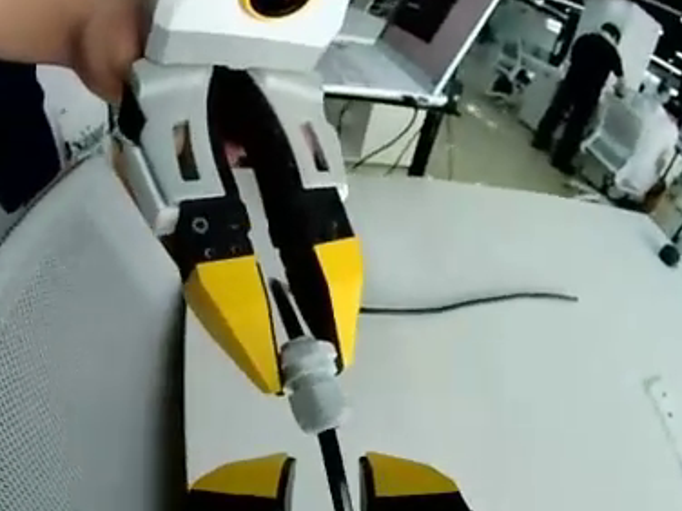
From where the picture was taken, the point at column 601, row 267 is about 58.7 cm away.
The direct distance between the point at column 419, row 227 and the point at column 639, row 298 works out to 45.5 cm.
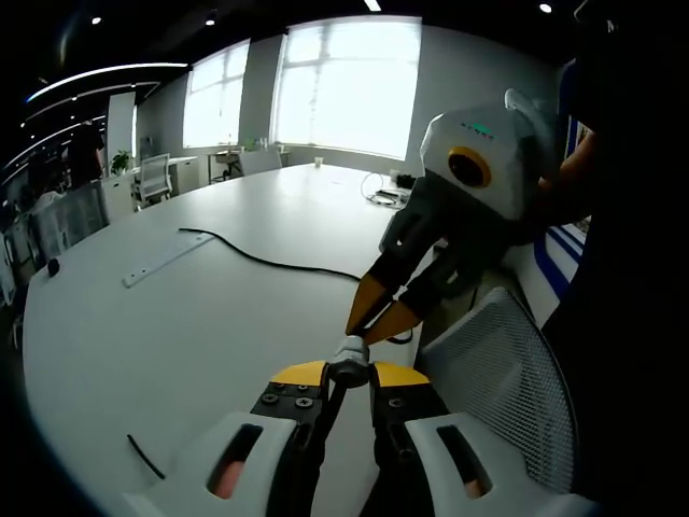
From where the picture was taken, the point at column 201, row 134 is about 314.1 cm away.
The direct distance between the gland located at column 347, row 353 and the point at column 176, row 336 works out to 32.6 cm.
